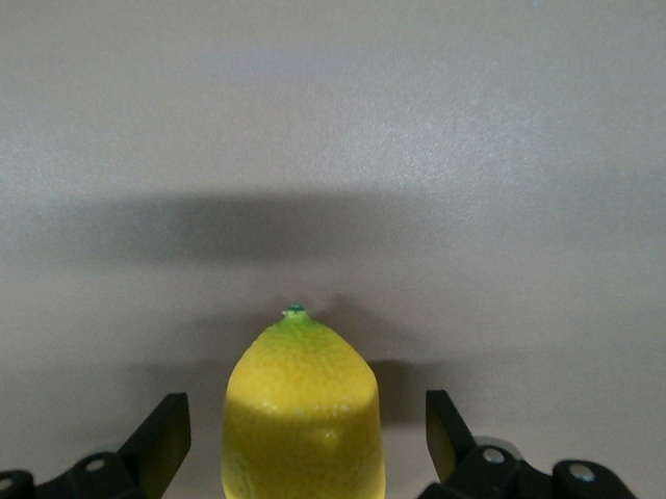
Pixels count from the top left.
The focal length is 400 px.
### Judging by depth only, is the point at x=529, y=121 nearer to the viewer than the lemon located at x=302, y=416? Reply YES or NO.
NO

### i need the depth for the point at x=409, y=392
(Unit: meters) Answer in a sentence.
From the lens, the point at x=409, y=392 is about 0.176 m away.

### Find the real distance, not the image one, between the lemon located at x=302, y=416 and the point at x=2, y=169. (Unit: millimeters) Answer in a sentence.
The point at x=2, y=169 lies at a distance from the lemon located at x=302, y=416 of about 161 mm.

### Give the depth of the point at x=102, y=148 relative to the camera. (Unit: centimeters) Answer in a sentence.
From where the picture was taken, the point at x=102, y=148 is about 16.5 cm away.

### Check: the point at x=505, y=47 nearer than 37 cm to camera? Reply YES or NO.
YES

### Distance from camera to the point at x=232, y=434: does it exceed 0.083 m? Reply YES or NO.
YES

